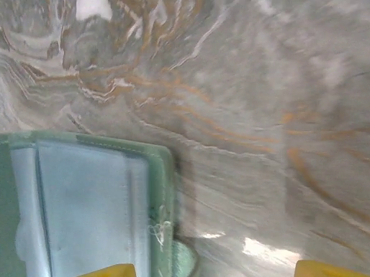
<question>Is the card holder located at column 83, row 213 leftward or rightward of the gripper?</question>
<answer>left</answer>
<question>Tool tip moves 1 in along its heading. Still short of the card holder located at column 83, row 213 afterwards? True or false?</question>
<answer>true</answer>
